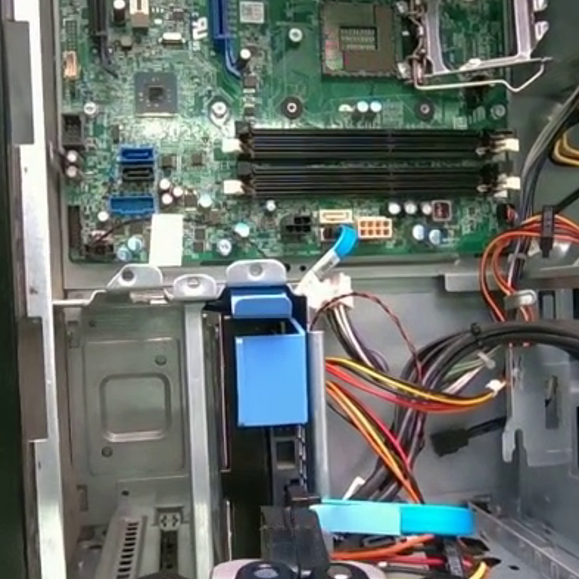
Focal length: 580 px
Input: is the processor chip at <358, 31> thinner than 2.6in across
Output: Yes.
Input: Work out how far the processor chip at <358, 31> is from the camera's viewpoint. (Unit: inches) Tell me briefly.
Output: The camera is 12in from the processor chip at <358, 31>.
